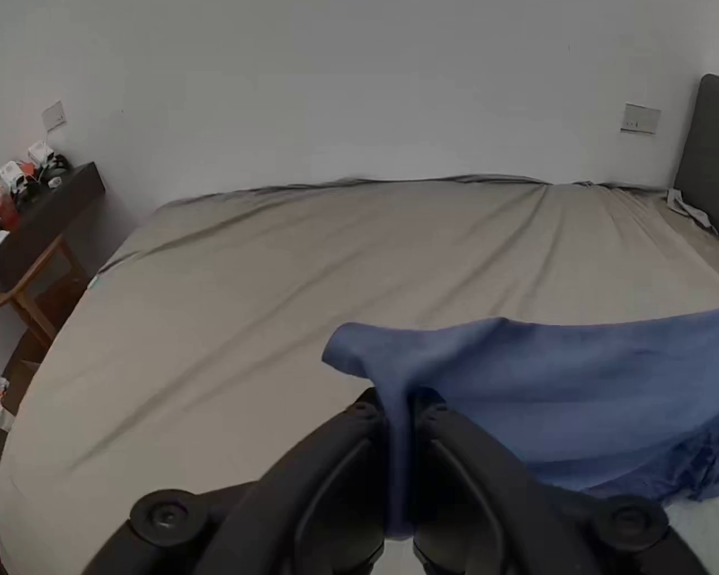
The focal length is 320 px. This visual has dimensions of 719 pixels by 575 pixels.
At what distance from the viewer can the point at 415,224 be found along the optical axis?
2.450 ft

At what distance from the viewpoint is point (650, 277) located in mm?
513

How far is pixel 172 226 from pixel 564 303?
1066mm

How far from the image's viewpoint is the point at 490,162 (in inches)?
33.77

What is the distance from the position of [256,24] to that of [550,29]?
2.601 feet

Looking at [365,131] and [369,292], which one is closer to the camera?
[369,292]

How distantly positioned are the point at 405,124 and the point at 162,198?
3.014 ft

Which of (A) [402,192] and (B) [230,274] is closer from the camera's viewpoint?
(B) [230,274]

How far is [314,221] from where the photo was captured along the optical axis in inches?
31.58

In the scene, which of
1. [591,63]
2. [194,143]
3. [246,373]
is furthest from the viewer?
[194,143]

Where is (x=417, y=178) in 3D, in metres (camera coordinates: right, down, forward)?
(0.175, -0.335, 0.923)

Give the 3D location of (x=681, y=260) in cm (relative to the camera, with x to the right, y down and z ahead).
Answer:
(81.9, -4.5, 52.5)

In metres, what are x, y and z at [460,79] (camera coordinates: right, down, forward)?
(0.258, -0.554, 0.692)

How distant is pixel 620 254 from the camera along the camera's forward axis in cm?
58.0

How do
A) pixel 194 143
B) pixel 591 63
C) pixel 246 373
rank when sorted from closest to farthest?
pixel 246 373 < pixel 591 63 < pixel 194 143

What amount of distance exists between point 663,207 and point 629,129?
11.49 inches

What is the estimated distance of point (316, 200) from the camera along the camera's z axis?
2.897 ft

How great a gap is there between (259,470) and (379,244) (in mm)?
506

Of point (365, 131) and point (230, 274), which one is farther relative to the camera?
point (365, 131)

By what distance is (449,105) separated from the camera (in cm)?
75.2

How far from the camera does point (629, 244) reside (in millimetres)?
602

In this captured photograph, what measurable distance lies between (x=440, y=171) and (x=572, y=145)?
44.6 cm

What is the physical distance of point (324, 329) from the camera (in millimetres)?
545
